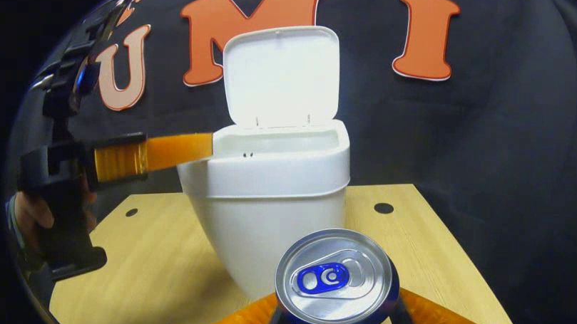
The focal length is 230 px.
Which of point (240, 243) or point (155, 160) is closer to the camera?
point (155, 160)

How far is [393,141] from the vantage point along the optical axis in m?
0.556

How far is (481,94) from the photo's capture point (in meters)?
0.421

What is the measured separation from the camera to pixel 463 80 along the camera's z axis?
0.418 meters

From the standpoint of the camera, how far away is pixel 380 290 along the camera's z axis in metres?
0.087

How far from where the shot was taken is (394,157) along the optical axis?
1.918 feet

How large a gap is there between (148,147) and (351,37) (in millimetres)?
466

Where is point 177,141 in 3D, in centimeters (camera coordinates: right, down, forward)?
(-8.7, -2.1, 16.2)

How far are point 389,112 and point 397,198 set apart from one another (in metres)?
0.271

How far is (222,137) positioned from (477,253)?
2.667ft

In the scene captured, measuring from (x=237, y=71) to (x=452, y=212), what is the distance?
2.412 feet

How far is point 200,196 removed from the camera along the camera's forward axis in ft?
0.765

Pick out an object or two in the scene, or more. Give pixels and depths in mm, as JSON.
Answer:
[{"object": "wooden table", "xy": [151, 268], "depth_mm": 381}, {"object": "bin", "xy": [269, 218], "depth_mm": 229}, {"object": "blue pop can", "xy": [336, 282], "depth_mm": 95}, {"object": "lid", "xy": [279, 79], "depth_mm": 348}]

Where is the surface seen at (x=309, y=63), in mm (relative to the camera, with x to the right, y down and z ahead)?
(24, -175, 328)

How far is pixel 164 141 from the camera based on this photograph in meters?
0.147

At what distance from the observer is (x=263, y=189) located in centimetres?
21.5

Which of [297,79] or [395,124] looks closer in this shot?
[297,79]

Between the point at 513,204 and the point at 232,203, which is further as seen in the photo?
the point at 513,204
